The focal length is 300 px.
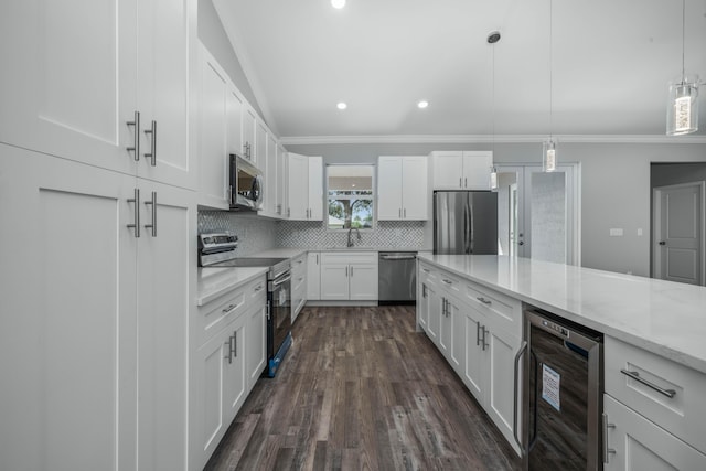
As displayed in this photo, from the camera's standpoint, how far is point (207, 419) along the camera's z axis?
138 cm

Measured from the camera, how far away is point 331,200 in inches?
204

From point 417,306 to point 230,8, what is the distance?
367cm

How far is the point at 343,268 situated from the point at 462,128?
303cm

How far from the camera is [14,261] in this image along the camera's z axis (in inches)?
21.8

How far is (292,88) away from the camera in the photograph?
3965 millimetres

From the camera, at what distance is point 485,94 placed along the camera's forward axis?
412 cm

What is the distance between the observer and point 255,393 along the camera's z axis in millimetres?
2133

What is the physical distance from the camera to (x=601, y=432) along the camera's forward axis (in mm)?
930

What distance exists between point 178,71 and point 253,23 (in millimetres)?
2502

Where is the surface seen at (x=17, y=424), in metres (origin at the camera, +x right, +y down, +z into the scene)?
(-0.62, 0.35, 0.55)

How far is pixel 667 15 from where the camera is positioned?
9.59ft

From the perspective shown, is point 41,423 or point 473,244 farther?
point 473,244

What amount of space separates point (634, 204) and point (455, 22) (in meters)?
4.75

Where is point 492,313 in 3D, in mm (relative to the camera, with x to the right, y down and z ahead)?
(773, 434, 1644)

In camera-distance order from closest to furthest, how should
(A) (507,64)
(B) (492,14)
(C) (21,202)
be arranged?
1. (C) (21,202)
2. (B) (492,14)
3. (A) (507,64)

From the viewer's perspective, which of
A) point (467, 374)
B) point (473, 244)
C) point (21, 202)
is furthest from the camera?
point (473, 244)

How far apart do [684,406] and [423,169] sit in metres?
4.41

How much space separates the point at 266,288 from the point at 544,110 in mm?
4736

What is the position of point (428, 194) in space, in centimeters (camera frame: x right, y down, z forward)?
(123, -67, 484)

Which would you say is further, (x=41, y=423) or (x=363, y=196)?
(x=363, y=196)

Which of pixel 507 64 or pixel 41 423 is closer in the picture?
pixel 41 423

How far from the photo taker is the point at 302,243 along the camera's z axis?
520 centimetres
